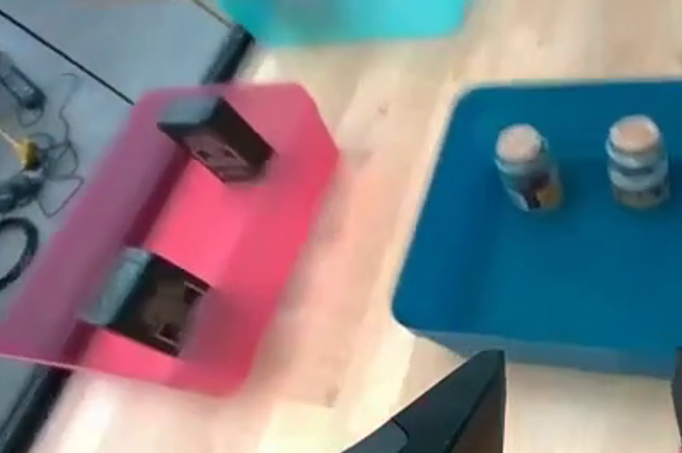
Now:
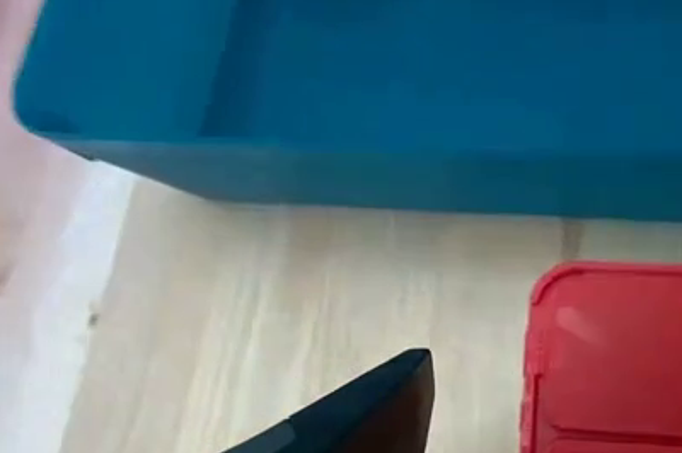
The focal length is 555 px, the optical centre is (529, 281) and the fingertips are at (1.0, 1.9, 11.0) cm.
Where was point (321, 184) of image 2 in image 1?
[540, 358]
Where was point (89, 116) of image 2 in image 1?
[422, 315]
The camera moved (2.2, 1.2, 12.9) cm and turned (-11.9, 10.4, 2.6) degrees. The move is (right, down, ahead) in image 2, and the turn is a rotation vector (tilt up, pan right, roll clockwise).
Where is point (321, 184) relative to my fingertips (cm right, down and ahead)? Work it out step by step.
Match in image 1: (540, 358)
Lens distortion: small
Corrected for the turn = (540, 358) rotated by (11.9, -10.4, -2.6) degrees = (439, 244)
Parallax in x = 439 − 321 = 118 px
Pixels from centre = 439 − 529 = -90 px
Depth = (focal length × move right − pixels from centre × move ahead) ÷ parallax = (555 × 2.2 − (-90) × 12.9) ÷ 118 = (1221 − (-1161)) ÷ 118 = 2382 ÷ 118 = 20.2 cm
Right of the camera = (x − centre x) × depth ÷ focal length = (321 − 529) × 20.2 ÷ 555 = -7.6 cm
Down from the camera = (y − centre y) × depth ÷ focal length = (184 − 281) × 20.2 ÷ 555 = -3.5 cm
From the fingertips = (right, down, depth) − fingertips = (-7.6, -3.5, 20.2) − (1.0, 1.9, 11.0) = (-8.6, -5.4, 9.2) cm
Would the fingertips close on that exact spot? no
